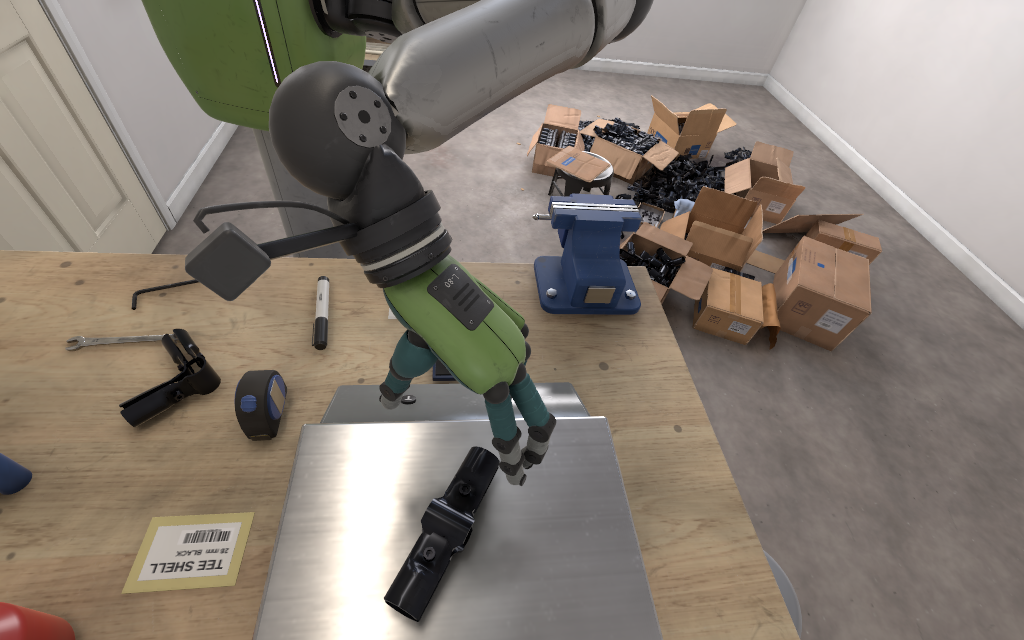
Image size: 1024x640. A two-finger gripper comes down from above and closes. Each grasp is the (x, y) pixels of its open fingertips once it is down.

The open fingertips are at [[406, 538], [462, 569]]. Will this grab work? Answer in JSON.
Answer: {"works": true}

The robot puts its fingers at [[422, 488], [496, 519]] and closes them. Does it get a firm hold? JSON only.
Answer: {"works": true}

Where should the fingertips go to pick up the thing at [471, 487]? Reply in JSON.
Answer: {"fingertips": [[417, 512], [479, 544]]}

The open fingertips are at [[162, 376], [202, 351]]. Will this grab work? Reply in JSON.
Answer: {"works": true}

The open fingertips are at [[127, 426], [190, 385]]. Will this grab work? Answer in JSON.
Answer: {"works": false, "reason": "finger_hits_object"}

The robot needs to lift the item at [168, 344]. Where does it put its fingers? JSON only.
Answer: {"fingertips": [[154, 380], [197, 410]]}

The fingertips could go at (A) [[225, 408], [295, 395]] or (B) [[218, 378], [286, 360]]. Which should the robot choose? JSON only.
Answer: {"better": "A", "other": "misses"}

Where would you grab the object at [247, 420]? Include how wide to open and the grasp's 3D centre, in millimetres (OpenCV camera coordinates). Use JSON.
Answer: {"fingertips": [[226, 393], [295, 408]], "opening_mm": 85, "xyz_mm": [-296, 95, 538]}

